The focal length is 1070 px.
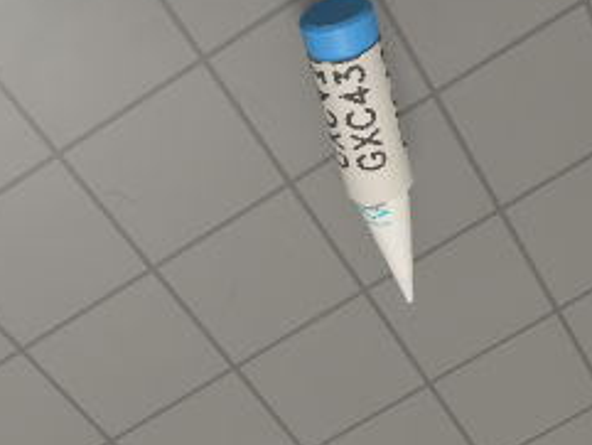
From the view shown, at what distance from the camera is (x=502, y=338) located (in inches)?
12.69

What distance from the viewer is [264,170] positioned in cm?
27.4

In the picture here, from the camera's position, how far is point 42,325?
282 millimetres

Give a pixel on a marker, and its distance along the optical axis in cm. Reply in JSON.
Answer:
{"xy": [364, 121], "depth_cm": 25.3}

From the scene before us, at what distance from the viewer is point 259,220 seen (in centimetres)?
28.1

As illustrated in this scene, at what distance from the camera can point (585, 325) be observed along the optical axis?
12.89 inches

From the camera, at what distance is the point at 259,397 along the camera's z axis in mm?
313

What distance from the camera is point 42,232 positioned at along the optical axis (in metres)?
0.268
